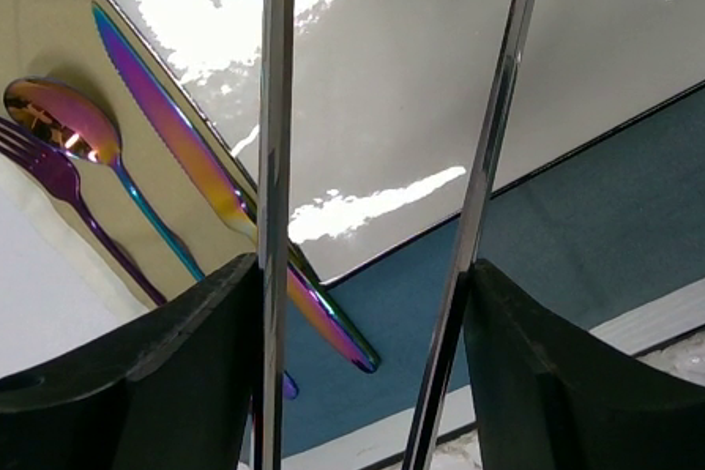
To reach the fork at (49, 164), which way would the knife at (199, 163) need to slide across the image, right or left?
Left
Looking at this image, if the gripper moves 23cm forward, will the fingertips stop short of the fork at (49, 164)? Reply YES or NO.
NO
